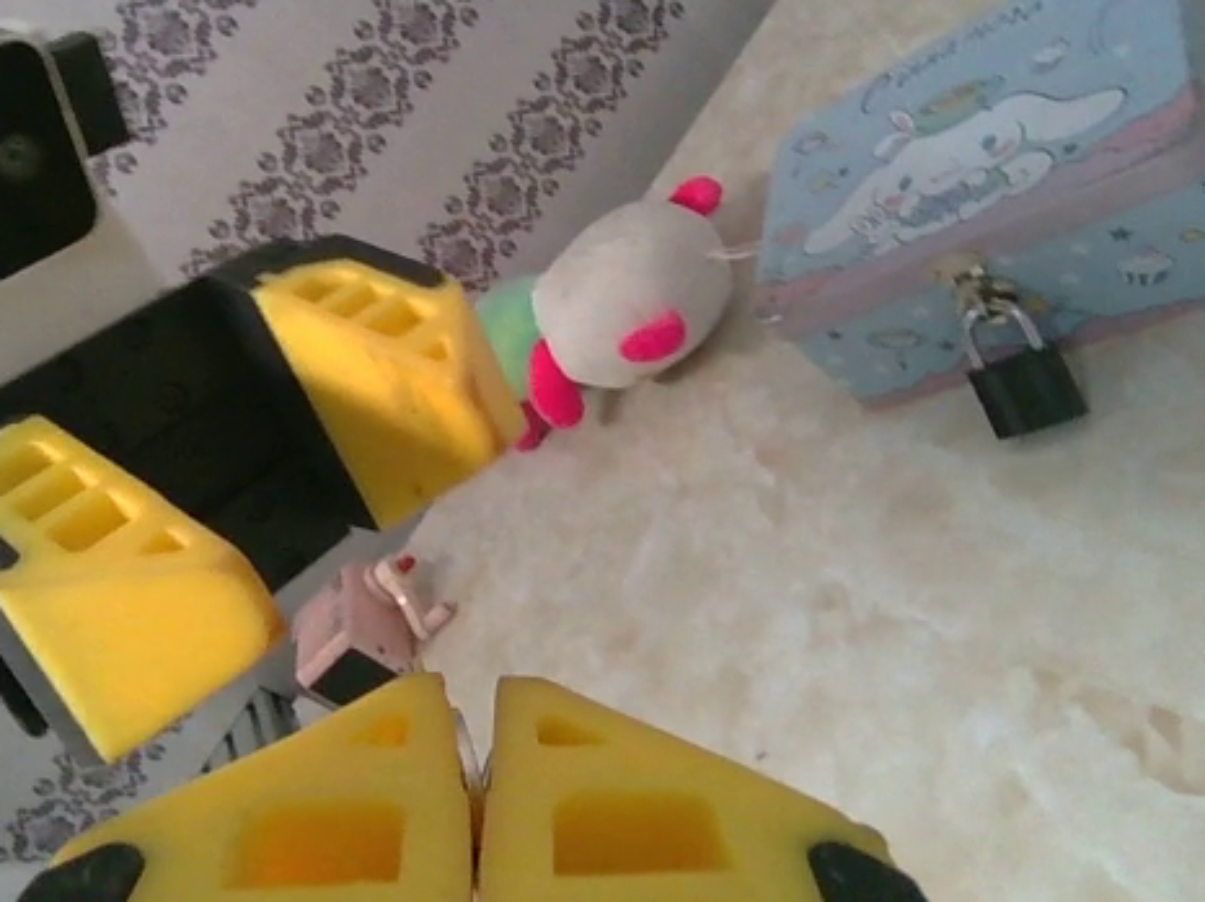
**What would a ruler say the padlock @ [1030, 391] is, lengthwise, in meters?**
~0.051 m.

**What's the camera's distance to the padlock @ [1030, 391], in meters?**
~0.368 m.

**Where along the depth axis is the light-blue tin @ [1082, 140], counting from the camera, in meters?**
~0.340 m.

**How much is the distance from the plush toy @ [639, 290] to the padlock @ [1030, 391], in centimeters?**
~21.5 cm.

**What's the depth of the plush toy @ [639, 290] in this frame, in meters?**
~0.546 m.

